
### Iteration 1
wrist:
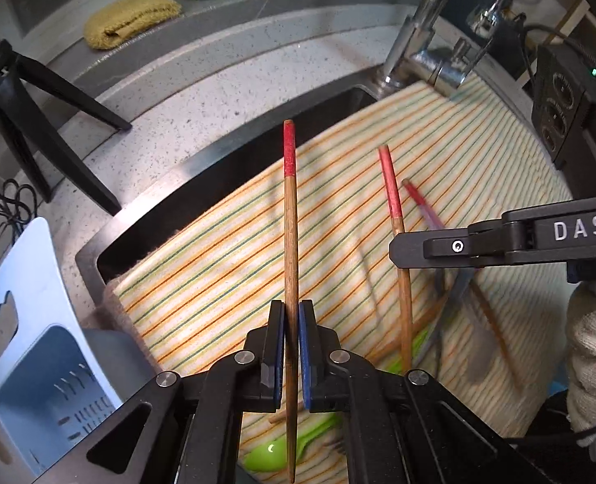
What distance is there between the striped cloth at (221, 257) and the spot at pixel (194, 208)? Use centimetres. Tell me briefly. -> approx 8.0 cm

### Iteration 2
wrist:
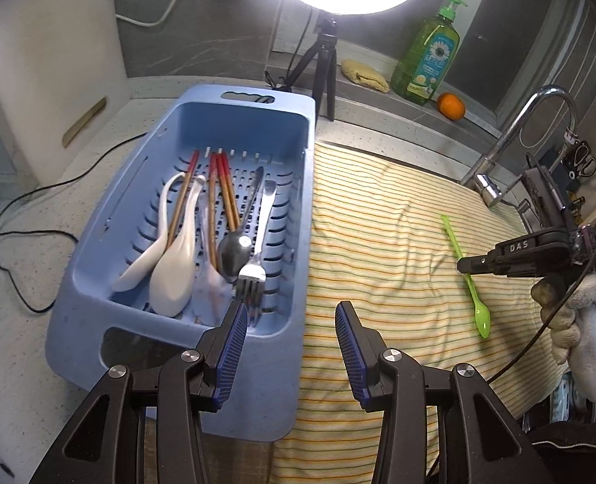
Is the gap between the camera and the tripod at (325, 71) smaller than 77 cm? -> yes
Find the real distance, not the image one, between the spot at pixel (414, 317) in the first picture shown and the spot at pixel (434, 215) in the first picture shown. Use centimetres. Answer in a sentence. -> I get 7.5 cm.
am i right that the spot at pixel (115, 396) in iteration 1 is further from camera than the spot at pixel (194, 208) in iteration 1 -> no
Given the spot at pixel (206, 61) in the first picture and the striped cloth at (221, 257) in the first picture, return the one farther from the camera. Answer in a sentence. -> I'd go with the spot at pixel (206, 61) in the first picture.
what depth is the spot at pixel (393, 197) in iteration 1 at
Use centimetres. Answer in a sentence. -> That's 13.7 cm.
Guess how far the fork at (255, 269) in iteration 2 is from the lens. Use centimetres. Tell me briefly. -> Looks like 23.3 cm.
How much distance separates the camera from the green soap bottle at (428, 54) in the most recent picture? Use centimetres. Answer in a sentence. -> The green soap bottle at (428, 54) in the most recent picture sits about 35.0 cm away.
